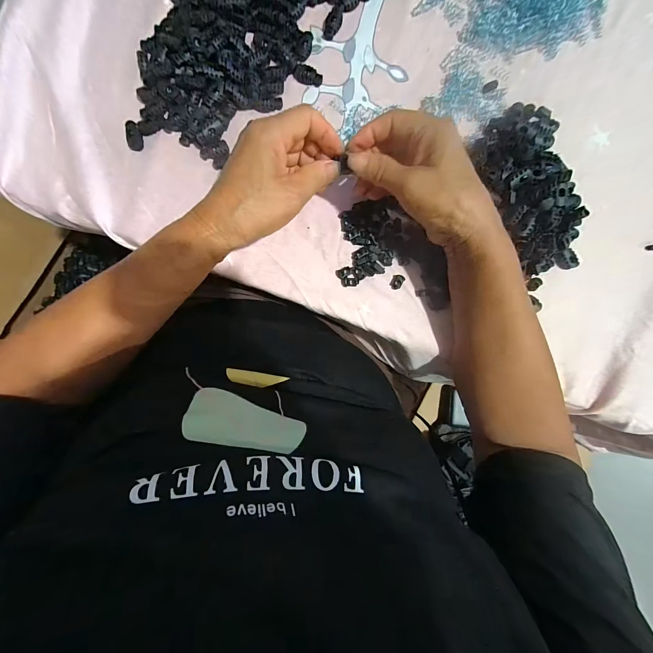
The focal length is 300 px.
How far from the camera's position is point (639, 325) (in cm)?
32.7

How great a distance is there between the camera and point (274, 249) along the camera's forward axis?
325 mm

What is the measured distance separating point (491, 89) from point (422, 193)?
0.207m

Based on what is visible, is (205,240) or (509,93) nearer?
(205,240)

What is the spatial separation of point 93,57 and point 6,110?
103mm

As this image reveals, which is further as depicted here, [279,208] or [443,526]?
[279,208]

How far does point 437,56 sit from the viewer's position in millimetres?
333

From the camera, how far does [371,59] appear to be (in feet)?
1.090

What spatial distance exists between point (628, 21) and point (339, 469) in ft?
1.866

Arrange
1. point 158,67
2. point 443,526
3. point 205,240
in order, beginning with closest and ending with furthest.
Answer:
point 443,526, point 205,240, point 158,67

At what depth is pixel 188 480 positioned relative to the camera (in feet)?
0.529

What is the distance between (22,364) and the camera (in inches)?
8.61

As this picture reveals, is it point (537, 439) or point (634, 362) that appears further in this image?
point (634, 362)

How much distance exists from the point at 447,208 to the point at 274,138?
5.53 inches

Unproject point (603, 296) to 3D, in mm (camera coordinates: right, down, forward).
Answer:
(305, -33, 334)

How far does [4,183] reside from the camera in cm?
31.5

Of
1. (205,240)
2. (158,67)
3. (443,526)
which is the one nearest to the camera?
(443,526)

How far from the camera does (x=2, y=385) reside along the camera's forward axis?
0.218 m

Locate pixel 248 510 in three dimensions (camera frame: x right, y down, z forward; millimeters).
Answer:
(-41, 97, 161)

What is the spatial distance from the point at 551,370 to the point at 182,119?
42.9 centimetres

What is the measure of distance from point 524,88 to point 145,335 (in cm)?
46.9

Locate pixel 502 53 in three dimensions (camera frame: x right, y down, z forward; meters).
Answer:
(0.194, -0.300, 0.335)

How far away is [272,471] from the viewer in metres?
0.177
